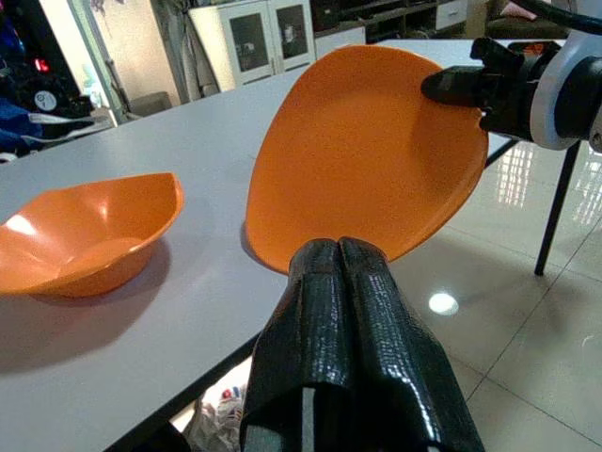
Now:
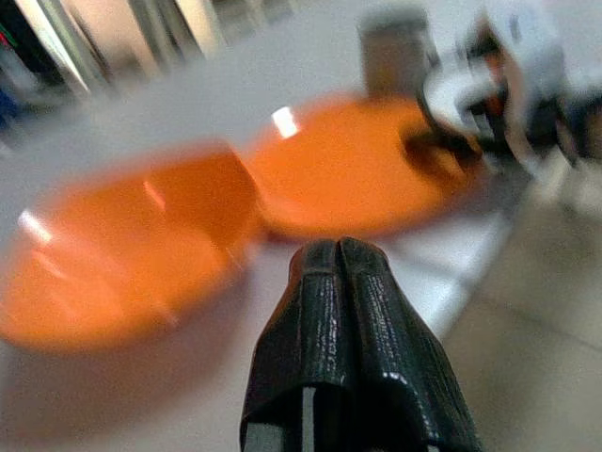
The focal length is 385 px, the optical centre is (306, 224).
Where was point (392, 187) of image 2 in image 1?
[292, 220]
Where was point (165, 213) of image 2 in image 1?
[107, 223]
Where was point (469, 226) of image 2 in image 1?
hidden
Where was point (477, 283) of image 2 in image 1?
hidden
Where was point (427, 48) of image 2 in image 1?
hidden
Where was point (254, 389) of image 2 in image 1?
on the gripper
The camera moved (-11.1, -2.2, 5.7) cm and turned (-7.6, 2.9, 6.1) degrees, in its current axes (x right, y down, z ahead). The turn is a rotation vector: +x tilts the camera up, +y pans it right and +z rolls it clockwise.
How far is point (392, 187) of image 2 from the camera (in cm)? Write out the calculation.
Match in image 1: (292, 220)
Lens distortion: small
Corrected for the turn = (292, 220) rotated by (7.6, -2.9, -6.1) degrees = (269, 171)
Parallax in x = 269 − 392 = -123 px
Pixels from centre = 269 − 306 = -37 px
Depth = (focal length × move right − pixels from centre × move ahead) / parallax = (385 × (-11.1) − (-37) × 5.7) / (-123) = (-4273.5 − (-210.9)) / (-123) = -4062.6 / (-123) = 33.0 cm
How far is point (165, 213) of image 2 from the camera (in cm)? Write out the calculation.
Match in image 1: (107, 223)
Lens distortion: small
Corrected for the turn = (107, 223) rotated by (7.6, -2.9, -6.1) degrees = (79, 194)
Parallax in x = 79 − 165 = -86 px
Pixels from centre = 79 − 306 = -227 px
Depth = (focal length × move right − pixels from centre × move ahead) / parallax = (385 × (-11.1) − (-227) × 5.7) / (-86) = (-4273.5 − (-1293.9)) / (-86) = -2979.6 / (-86) = 34.6 cm
